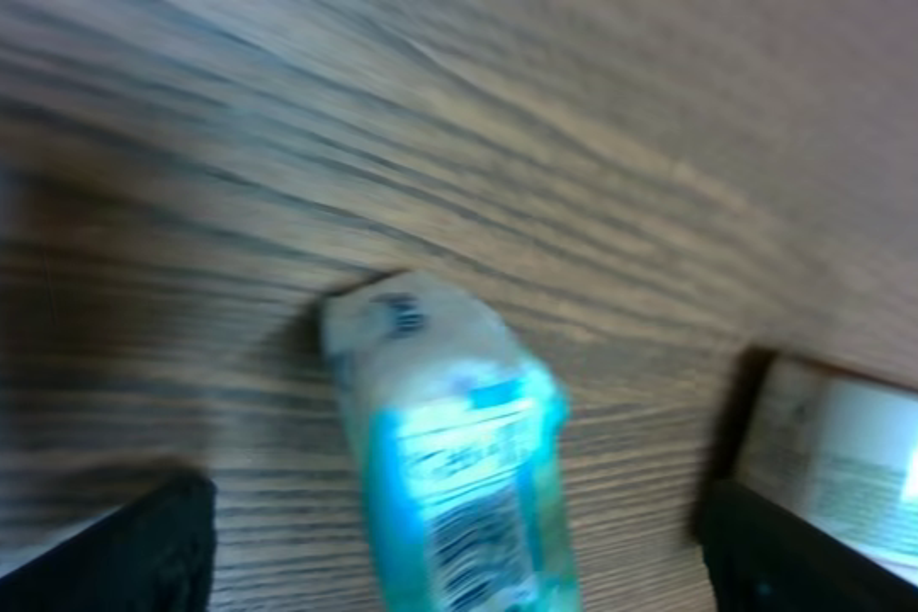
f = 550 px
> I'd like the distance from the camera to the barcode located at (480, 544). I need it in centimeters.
7.7
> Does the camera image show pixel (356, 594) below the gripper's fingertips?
yes
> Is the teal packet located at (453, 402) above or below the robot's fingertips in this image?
above
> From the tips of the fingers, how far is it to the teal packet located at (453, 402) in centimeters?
3.1
